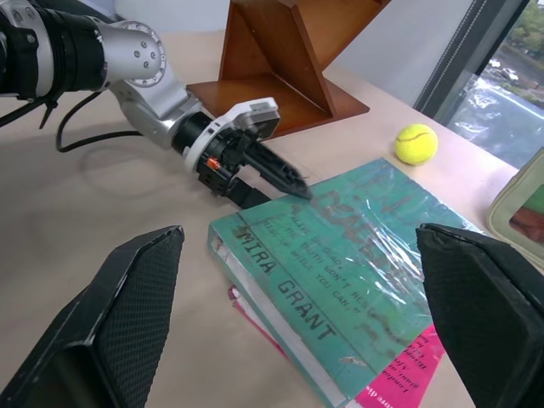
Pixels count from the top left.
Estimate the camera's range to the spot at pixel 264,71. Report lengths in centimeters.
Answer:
About 60 cm
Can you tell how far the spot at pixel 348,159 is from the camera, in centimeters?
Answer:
About 52 cm
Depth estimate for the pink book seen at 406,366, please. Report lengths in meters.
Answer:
About 0.26 m
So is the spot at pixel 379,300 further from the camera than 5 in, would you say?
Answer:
Yes
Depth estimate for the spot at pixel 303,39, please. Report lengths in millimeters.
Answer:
About 428 mm
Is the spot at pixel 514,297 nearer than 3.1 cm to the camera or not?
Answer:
No
